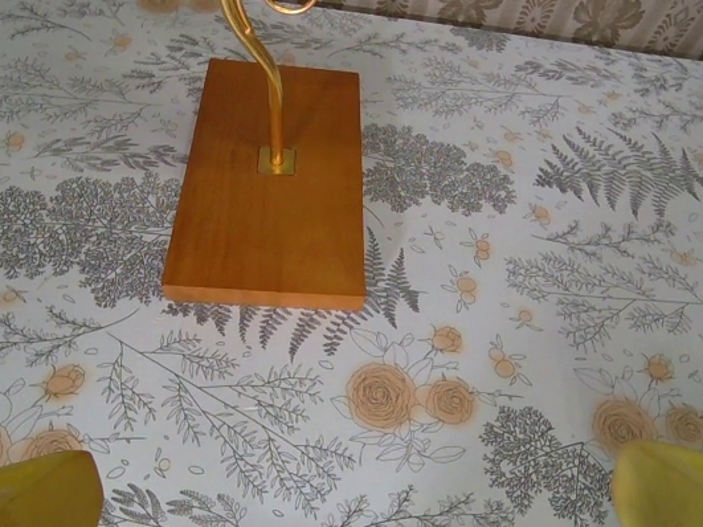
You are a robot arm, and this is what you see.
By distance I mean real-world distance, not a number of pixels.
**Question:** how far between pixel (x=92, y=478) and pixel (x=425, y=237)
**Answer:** 296 millimetres

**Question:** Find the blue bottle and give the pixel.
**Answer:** This photo doesn't show any blue bottle.

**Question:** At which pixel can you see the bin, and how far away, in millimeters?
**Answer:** This photo doesn't show any bin.

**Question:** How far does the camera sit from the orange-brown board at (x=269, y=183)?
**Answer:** 350 millimetres

